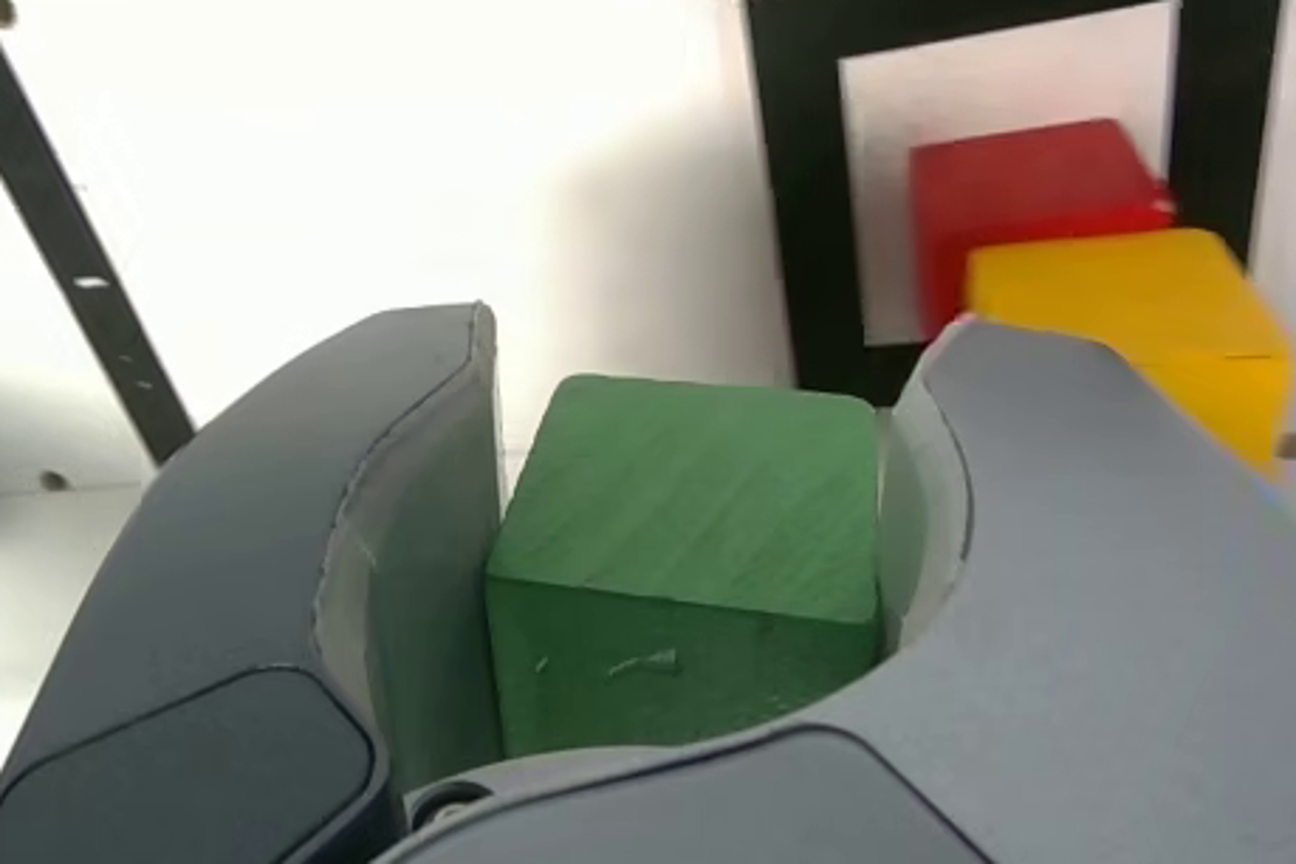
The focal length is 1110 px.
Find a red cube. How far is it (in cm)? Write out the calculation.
Location: (1071, 176)
Edges: (915, 246), (1130, 145)
Span in the image = √((1130 - 915)² + (246 - 145)²) = 238 px
True span ≈ 4.6 cm
Depth = focal length · true span / span in the image = 1110 · 4.6 / 238 = 21.5 cm
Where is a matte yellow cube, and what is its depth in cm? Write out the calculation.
Location: (1170, 300)
Edges: (1036, 242), (1291, 382)
Span in the image = √((1291 - 1036)² + (382 - 242)²) = 291 px
True span ≈ 4.9 cm
Depth = focal length · true span / span in the image = 1110 · 4.9 / 291 = 18.7 cm
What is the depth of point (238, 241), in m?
0.282
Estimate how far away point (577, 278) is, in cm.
26.9
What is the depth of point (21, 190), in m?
0.286
